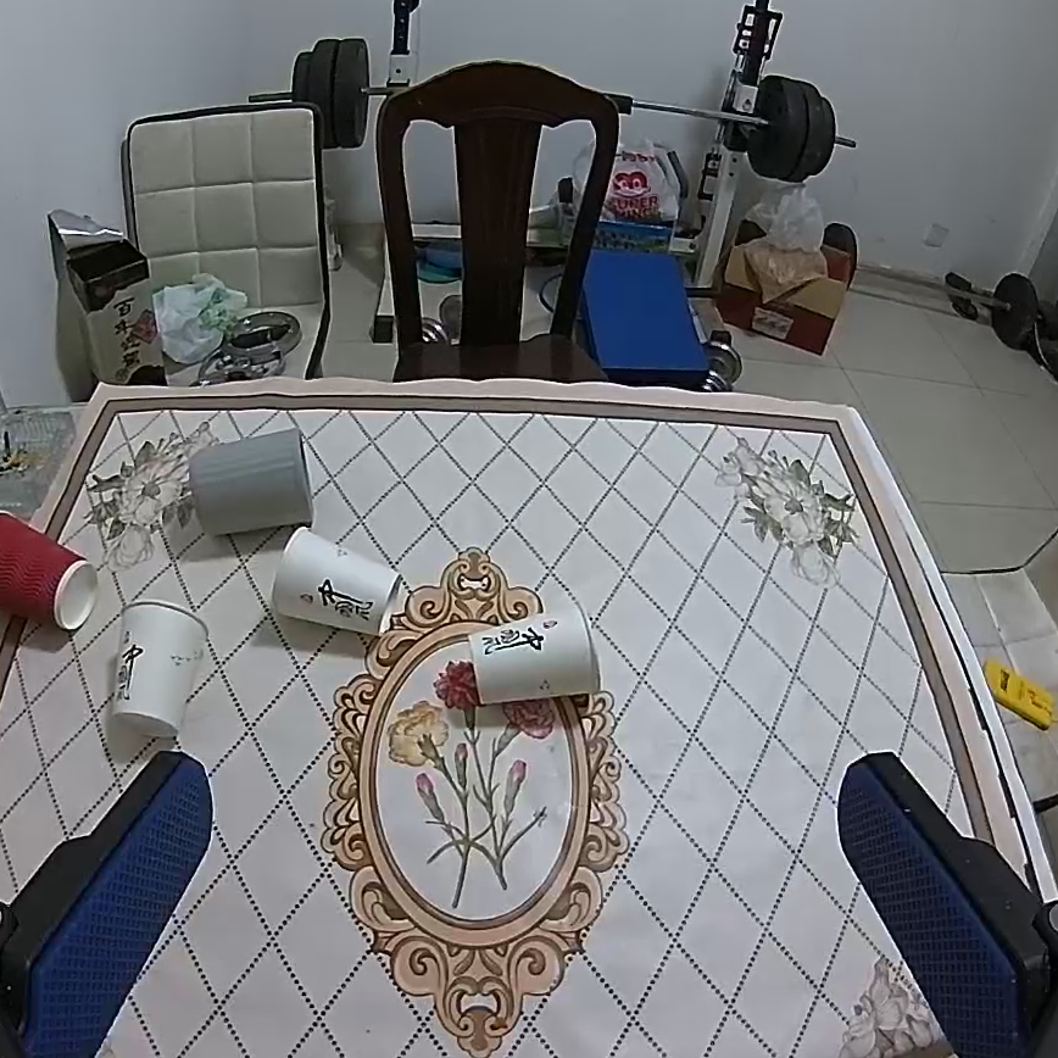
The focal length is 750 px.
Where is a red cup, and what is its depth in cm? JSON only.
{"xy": [18, 569], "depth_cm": 52.9}
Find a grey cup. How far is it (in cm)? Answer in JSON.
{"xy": [241, 488], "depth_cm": 60.9}
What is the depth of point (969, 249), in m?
2.553
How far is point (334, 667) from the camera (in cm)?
58.2
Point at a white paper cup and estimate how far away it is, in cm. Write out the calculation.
Pixel: (330, 586)
Edges: (277, 566), (389, 608)
Apparent size = √((389 − 277)² + (608 − 566)²) = 120 px
Actual size ≈ 9.3 cm
Distance from the camera = focal length × actual size / apparent size = 750 × 9.3 / 120 = 58.1 cm
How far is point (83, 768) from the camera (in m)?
0.495
